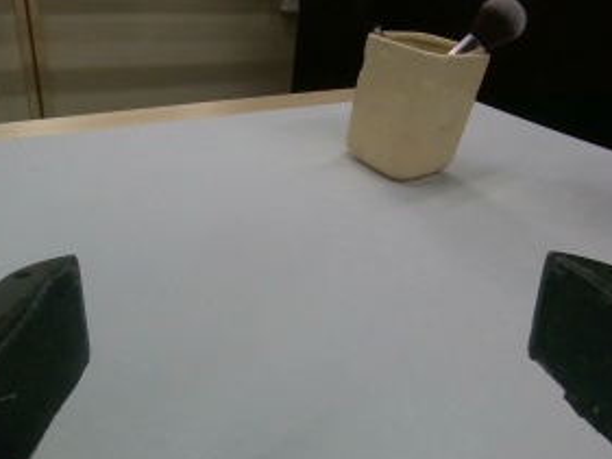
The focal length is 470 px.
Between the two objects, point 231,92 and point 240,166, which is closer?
point 240,166

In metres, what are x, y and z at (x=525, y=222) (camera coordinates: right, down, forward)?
(0.176, -0.005, 0.397)

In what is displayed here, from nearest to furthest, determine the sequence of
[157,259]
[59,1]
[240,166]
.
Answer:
[157,259], [240,166], [59,1]

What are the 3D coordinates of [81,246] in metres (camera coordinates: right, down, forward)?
(-0.135, 0.010, 0.272)

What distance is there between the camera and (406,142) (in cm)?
40.2

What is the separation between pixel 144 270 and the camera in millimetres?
264

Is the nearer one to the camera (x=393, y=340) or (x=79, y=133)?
(x=393, y=340)

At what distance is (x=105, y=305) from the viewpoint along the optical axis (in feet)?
0.77

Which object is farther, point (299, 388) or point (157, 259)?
point (157, 259)

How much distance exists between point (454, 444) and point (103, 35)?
1.53 m

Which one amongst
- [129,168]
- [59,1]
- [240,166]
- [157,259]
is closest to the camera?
[157,259]

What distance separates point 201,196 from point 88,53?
4.278ft

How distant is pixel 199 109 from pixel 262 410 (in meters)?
0.44

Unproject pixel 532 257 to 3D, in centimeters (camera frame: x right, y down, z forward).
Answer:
(16.0, 2.1, 35.1)

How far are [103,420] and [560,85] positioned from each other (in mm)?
957

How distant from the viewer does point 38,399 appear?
0.07 m

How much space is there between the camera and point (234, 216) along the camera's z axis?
1.085 ft

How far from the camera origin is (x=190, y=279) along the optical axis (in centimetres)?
26.5

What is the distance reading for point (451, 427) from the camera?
0.694 ft

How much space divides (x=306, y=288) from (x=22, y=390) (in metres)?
0.22

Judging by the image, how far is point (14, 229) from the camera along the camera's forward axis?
274mm

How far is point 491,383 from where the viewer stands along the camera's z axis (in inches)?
9.37
